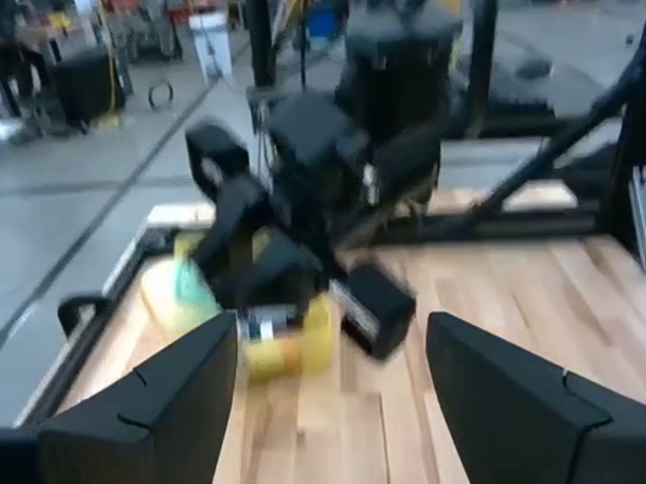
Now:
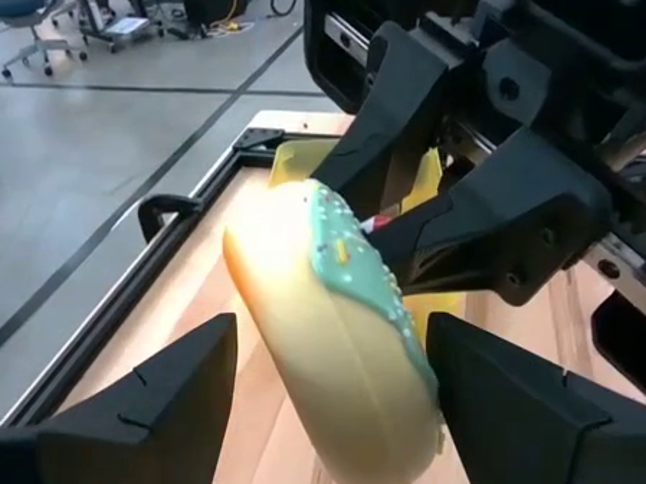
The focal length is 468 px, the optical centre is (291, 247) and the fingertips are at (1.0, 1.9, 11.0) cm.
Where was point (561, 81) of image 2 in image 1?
[299, 208]
